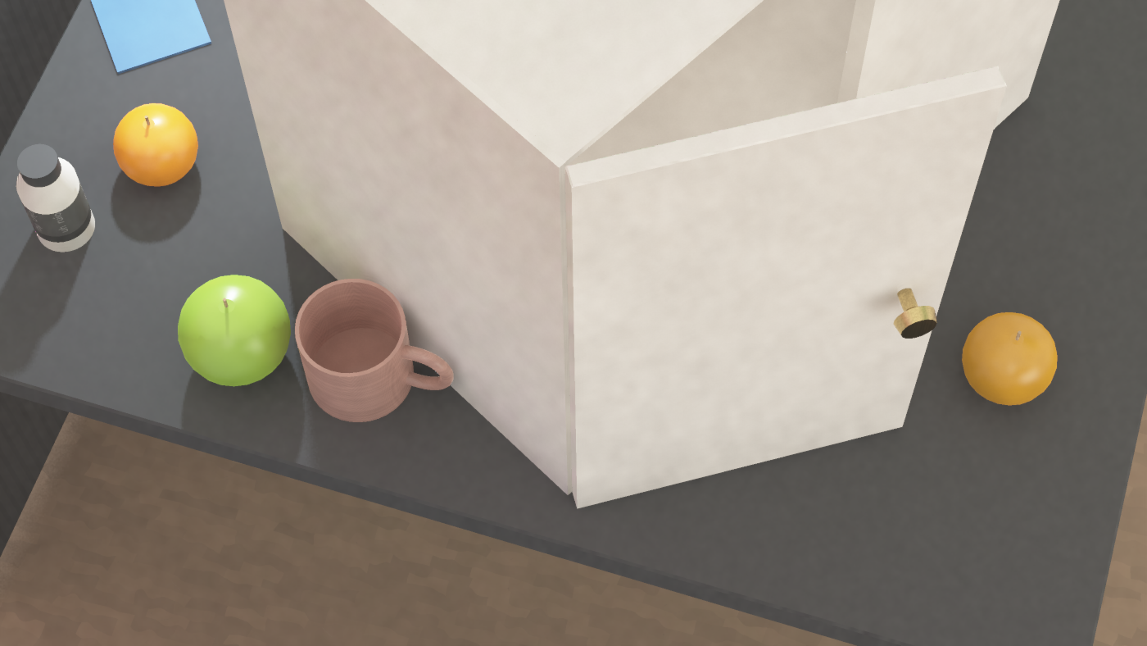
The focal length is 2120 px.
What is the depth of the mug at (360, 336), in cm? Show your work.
Actual size ≈ 10.5 cm
Edges: (335, 281), (394, 409)
Size in the image = √((394 − 335)² + (409 − 281)²) = 141 px
Depth = focal length × actual size / size in the image = 2120 × 10.5 / 141 = 157.9 cm
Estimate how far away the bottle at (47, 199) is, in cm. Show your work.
Actual size ≈ 4.4 cm
Edges: (25, 209), (80, 185)
Size in the image = √((80 − 25)² + (209 − 185)²) = 60 px
Depth = focal length × actual size / size in the image = 2120 × 4.4 / 60 = 155.5 cm
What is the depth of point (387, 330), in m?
1.60
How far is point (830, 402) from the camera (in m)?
1.49
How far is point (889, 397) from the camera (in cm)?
151.3
